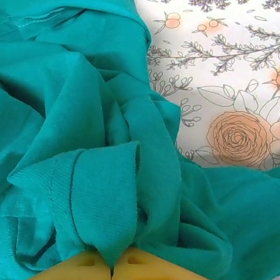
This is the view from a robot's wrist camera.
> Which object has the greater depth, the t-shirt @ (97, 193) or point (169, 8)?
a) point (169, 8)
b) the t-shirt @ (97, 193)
a
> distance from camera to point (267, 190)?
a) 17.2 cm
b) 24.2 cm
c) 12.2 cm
a
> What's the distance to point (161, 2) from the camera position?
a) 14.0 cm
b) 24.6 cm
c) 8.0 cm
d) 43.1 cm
b
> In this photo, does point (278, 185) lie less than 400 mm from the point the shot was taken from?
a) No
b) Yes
b
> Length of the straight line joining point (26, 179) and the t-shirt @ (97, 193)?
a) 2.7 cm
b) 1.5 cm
a
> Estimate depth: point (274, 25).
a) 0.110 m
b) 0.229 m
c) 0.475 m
b
